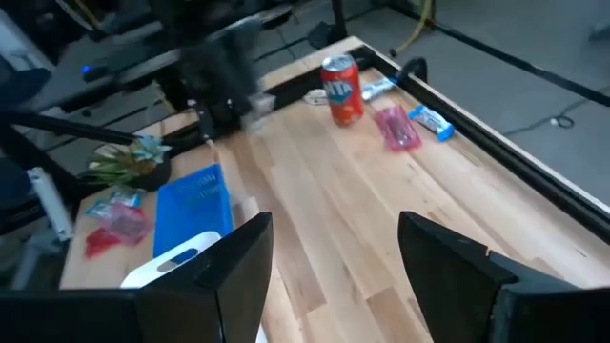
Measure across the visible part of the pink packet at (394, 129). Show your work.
Real span ~ 5.4 cm
Endpoints: (383, 135), (410, 122)
Span in the image = sqrt((410 - 383)**2 + (135 - 122)**2) = 30 px
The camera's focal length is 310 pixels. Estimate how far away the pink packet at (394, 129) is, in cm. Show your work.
Distance = focal length * real span / span in the image = 310 * 5.4 / 30 = 55.8 cm
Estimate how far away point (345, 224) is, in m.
0.459
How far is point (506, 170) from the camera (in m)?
0.449
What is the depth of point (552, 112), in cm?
161.5
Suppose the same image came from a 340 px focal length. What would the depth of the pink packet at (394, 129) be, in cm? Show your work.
Distance = focal length * real span / span in the image = 340 * 5.4 / 30 = 61.2 cm
